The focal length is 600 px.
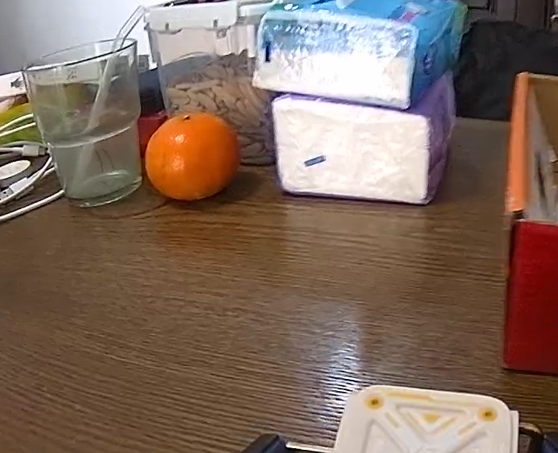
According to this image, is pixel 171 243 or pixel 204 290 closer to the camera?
pixel 204 290

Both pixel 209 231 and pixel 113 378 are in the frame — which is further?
pixel 209 231

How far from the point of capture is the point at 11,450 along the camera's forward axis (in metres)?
0.223

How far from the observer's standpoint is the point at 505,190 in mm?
380

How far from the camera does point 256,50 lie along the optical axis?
372mm

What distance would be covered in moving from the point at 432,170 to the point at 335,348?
0.515 feet

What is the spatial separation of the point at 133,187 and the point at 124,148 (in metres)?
0.031

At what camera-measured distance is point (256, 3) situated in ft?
1.316

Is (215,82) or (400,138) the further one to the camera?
(215,82)

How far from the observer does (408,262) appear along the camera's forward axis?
0.312 metres

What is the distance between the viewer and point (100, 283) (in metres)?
0.330

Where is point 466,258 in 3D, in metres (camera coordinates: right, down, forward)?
(0.100, 0.017, 0.311)

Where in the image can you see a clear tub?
[207, 83]

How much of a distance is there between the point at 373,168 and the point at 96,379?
0.679 feet

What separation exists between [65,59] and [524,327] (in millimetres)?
382

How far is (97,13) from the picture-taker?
2946 millimetres

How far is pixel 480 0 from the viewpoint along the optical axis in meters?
4.176

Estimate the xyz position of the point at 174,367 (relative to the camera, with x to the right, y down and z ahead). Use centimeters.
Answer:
(-4.7, 6.0, 25.9)

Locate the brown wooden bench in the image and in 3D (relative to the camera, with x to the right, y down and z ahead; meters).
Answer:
(174,326), at (-0.052, 0.047, 0.287)
